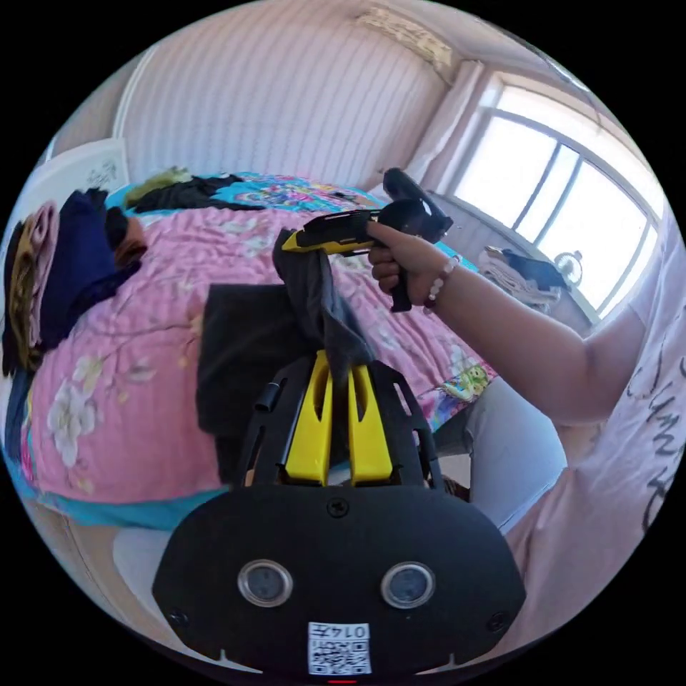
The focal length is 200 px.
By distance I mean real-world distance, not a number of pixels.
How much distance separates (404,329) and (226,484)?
399 millimetres

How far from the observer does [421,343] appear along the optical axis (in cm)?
39.7

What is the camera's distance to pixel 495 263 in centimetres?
63.1

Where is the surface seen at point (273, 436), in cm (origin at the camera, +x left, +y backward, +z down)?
(2.8, -6.9, 3.3)

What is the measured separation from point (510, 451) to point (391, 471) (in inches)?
14.06

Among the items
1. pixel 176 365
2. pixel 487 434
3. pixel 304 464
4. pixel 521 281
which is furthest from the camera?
pixel 521 281

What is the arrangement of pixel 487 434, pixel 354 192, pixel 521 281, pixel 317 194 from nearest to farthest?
pixel 487 434 → pixel 521 281 → pixel 317 194 → pixel 354 192

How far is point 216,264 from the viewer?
355 mm

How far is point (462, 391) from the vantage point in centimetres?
39.0

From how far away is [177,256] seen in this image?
0.325m

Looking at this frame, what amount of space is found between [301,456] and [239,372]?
191mm

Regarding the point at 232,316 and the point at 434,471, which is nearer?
the point at 434,471

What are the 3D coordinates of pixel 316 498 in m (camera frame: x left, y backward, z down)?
(0.009, -0.047, 0.042)

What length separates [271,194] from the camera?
833mm

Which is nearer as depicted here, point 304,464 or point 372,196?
point 304,464

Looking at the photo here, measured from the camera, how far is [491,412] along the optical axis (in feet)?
1.173

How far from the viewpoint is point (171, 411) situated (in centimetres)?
17.6

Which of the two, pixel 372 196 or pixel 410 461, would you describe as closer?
pixel 410 461

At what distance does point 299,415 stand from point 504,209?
236.9 centimetres

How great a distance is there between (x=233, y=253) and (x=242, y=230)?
14.6 cm

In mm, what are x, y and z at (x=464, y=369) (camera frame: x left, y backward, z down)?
(-272, -419, 48)

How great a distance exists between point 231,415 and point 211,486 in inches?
3.62

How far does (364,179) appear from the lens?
1692 mm
